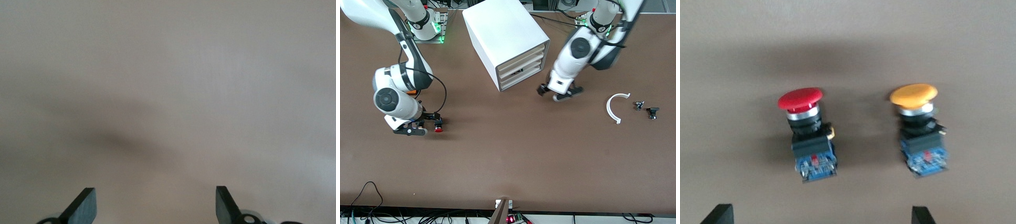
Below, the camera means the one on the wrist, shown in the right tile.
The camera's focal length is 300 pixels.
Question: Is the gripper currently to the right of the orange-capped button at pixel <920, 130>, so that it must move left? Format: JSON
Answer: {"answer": false}

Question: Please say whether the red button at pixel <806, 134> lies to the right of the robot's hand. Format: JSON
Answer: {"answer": false}

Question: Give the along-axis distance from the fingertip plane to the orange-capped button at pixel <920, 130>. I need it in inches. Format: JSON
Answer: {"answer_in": 4.3}

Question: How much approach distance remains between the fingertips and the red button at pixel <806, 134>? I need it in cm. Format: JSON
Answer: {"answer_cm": 10.3}

